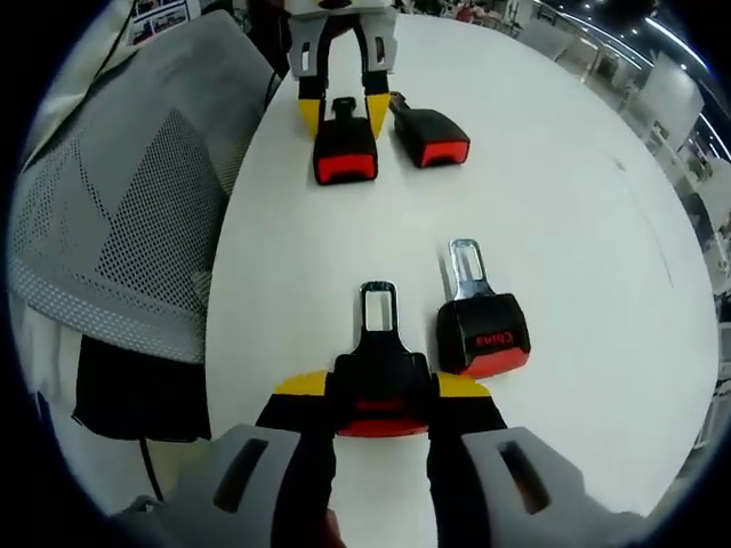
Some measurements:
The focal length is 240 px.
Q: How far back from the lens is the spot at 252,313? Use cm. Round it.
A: Roughly 15 cm.
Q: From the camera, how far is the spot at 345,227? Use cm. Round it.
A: Roughly 17 cm.
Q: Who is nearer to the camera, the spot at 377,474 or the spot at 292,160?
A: The spot at 377,474.
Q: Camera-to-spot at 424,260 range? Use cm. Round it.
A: Roughly 16 cm.
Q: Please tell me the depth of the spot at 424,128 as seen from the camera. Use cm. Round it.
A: Roughly 18 cm.
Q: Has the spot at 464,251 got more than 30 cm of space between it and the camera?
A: No.
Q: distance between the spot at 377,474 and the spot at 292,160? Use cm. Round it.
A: Roughly 26 cm.
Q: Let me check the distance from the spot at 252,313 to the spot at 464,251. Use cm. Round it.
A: Roughly 15 cm.
